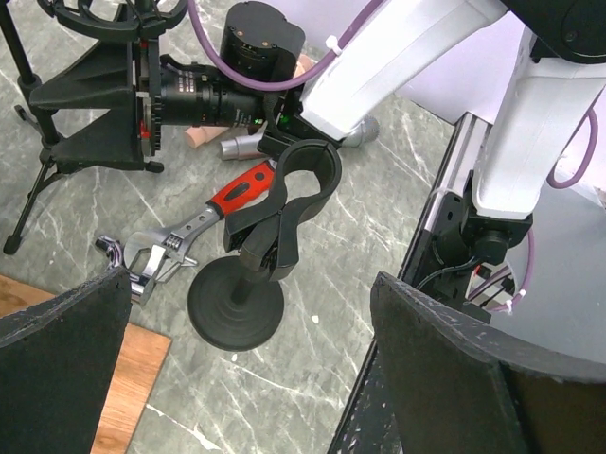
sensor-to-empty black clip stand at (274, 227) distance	10.2 inches
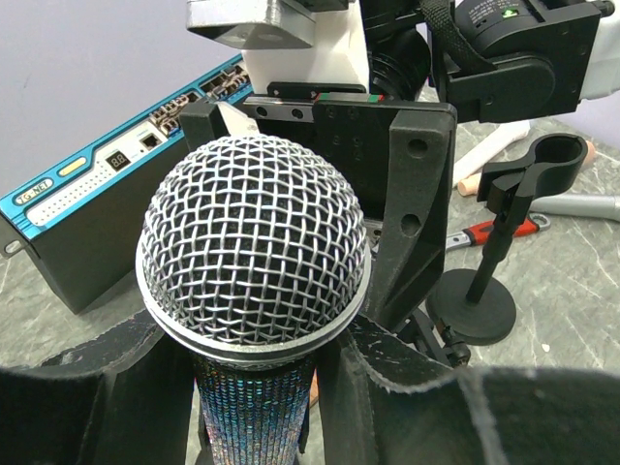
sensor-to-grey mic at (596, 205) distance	25.3 inches
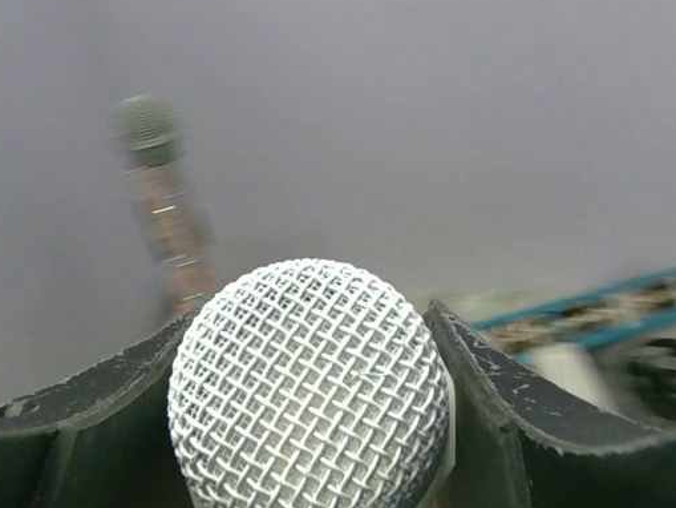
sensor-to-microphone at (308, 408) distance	3.6 inches
